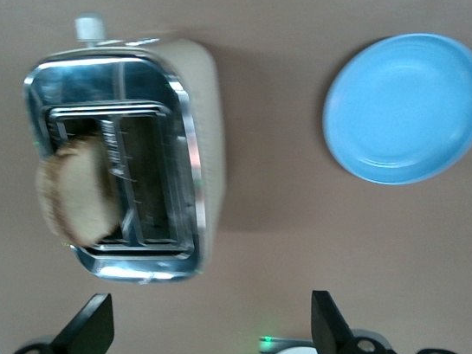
<question>pointing at the blue plate near (407, 108): required horizontal and vertical move
(Unit: millimeters)</question>
<answer>right 235 millimeters, up 121 millimeters</answer>
<question>How far to go forward till I'm level with the bread near (78, 196)? (Unit: millimeters)</question>
<answer>around 137 millimeters</answer>
<question>In the end effector's frame, what is the left/right and up/down move toward the bread near (78, 196)? (Unit: millimeters)</question>
<answer>left 130 millimeters, up 28 millimeters</answer>
<question>tcp to the blue plate near (407, 108) along the approach axis, how far
(Unit: millimeters)</question>
<answer>around 286 millimeters</answer>
